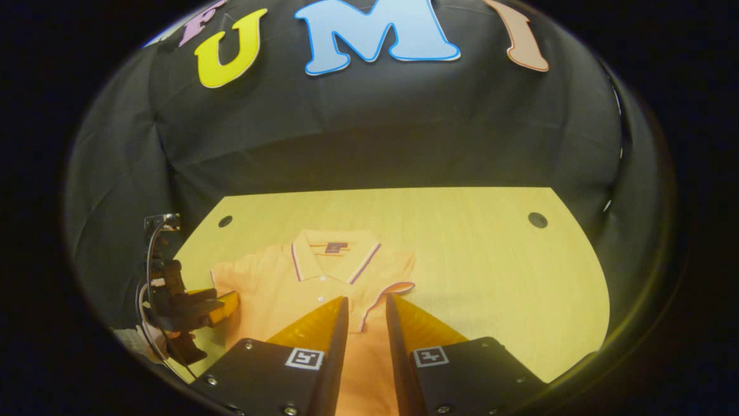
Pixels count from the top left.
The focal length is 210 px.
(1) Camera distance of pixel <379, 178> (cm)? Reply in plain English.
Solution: Pixel <379, 178> has a depth from the camera of 51 centimeters.
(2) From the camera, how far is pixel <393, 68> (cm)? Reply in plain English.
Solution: From the viewpoint of this photo, pixel <393, 68> is 33 centimeters away.
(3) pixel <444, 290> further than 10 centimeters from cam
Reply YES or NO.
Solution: YES
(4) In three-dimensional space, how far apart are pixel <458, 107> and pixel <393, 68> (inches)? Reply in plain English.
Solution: A straight line from pixel <458, 107> to pixel <393, 68> would be 7 inches long.
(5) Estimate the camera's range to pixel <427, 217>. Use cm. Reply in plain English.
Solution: Looking through the camera, pixel <427, 217> is about 42 centimeters away.
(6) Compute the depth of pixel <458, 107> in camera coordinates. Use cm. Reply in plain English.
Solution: Relative to the camera, pixel <458, 107> sits at a depth of 36 centimeters.
